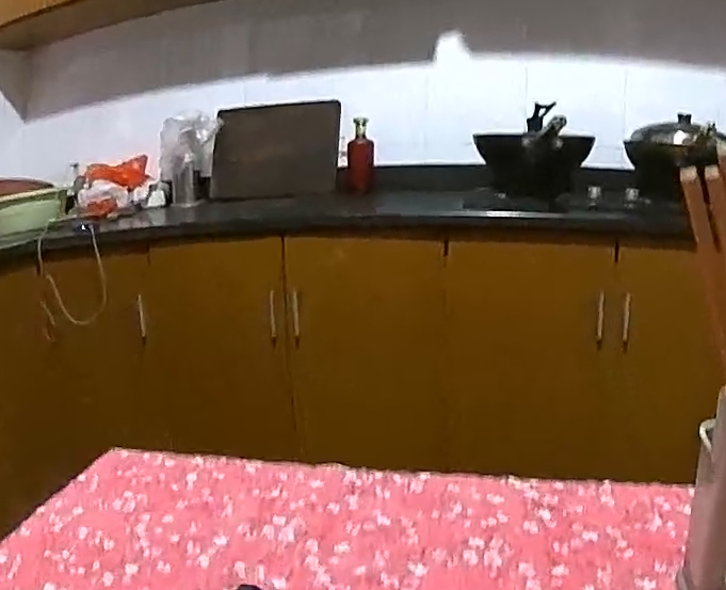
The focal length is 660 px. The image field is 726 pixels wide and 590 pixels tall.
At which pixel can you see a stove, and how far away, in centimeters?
(512, 204), 150.7 centimeters

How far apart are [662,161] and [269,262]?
988 millimetres

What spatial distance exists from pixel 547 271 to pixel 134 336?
103.8 centimetres

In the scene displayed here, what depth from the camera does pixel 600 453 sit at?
143.8cm

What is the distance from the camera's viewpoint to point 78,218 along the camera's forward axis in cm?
190.1

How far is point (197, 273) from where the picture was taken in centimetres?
156.9

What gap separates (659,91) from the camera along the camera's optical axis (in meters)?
1.76

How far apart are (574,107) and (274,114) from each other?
0.90m

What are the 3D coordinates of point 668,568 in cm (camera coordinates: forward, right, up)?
(34.8, 18.5, -16.9)

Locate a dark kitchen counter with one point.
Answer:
(396, 204)

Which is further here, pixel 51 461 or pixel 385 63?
pixel 385 63

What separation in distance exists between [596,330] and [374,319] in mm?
499

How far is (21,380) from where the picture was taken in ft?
5.21

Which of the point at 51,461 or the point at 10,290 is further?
the point at 51,461

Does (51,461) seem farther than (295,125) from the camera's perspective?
No

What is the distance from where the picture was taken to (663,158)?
1.50 m

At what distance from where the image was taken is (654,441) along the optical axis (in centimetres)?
140.0

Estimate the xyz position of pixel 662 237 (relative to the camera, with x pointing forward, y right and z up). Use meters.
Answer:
(1.314, 0.637, 0.140)

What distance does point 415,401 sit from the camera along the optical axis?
1510 mm
